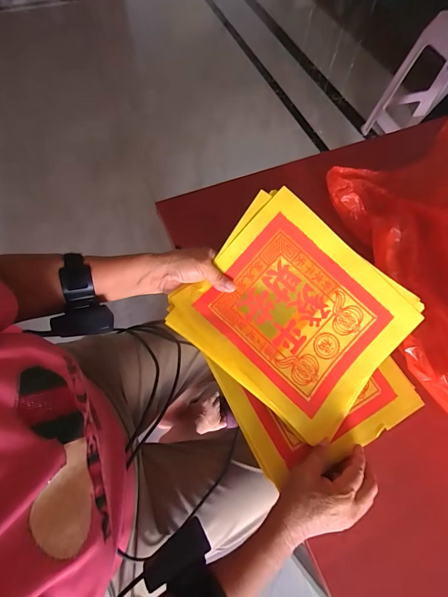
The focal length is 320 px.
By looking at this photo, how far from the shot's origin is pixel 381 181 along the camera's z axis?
57.9cm

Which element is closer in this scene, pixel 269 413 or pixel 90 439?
pixel 90 439

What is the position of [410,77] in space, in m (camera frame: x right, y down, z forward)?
(0.805, -0.954, 1.368)

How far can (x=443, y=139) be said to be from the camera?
56.3 centimetres

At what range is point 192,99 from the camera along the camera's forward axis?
2.125m

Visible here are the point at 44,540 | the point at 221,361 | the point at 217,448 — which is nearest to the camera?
the point at 44,540

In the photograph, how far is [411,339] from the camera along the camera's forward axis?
43.2 centimetres

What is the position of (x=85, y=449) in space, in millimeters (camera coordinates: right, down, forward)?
(-125, 137, 289)

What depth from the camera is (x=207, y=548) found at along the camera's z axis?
13.22 inches

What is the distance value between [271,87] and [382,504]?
179.7 cm

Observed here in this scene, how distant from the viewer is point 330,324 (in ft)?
1.430

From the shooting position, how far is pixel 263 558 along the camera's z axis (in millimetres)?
320

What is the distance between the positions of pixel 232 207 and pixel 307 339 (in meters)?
0.317

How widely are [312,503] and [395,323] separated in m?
0.246

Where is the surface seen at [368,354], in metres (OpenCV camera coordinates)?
(0.195, 0.076, 0.429)

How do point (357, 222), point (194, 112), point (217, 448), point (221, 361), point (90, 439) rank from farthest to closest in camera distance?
point (194, 112) → point (357, 222) → point (217, 448) → point (221, 361) → point (90, 439)

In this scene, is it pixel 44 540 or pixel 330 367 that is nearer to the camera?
pixel 44 540

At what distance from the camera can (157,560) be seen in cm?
33.0

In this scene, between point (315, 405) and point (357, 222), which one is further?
point (357, 222)

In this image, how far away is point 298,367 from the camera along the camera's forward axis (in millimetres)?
423

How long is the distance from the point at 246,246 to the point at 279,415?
22.4 cm

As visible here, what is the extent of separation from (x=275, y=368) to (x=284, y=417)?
0.061 metres

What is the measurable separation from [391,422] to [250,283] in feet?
0.856
